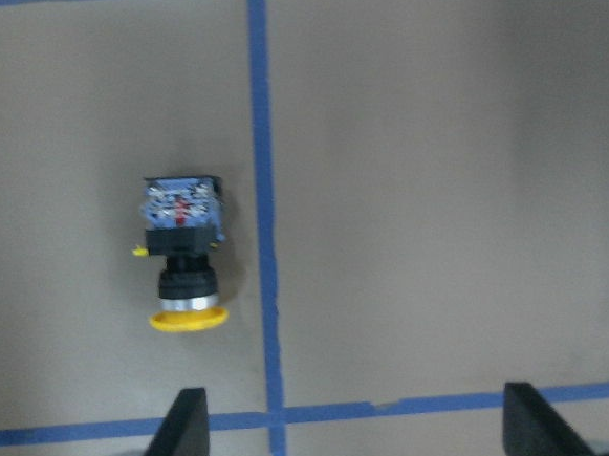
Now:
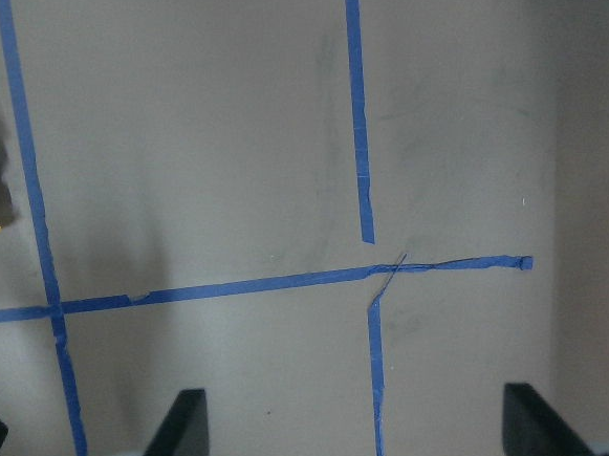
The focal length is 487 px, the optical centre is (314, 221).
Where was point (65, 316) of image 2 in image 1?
[287, 426]
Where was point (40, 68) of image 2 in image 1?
[294, 103]
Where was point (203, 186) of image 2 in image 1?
[486, 265]
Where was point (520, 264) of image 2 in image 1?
out of view
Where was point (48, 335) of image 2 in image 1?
[263, 451]
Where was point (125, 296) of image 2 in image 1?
[366, 403]
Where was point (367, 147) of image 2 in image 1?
out of view
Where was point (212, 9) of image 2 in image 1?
[524, 34]
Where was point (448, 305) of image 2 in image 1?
out of view
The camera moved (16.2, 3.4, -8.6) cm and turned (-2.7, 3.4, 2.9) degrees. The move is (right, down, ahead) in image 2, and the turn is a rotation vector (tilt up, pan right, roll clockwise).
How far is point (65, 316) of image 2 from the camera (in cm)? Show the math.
Same point in image 1: (287, 426)
Lens distortion: small
With the camera's turn undone = (287, 426) rotated by (2.7, -3.4, -2.9) degrees = (268, 402)
Disparity in x = 268 - 65 = 203 px
Pixels from centre = 268 - 314 = -46 px
Depth = (focal length × move right - pixels from centre × move ahead) / disparity = (487 × 16.2 - (-46) × (-8.6)) / 203 = (7889.4 - 395.6) / 203 = 7493.8 / 203 = 36.9 cm
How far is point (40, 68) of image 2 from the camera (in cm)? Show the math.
Same point in image 1: (294, 103)
Lens distortion: small
With the camera's turn undone = (294, 103) rotated by (2.7, -3.4, -2.9) degrees = (258, 80)
Disparity in x = 258 - 40 = 218 px
Pixels from centre = 258 - 314 = -56 px
Depth = (focal length × move right - pixels from centre × move ahead) / disparity = (487 × 16.2 - (-56) × (-8.6)) / 218 = (7889.4 - 481.6) / 218 = 7407.8 / 218 = 34.0 cm
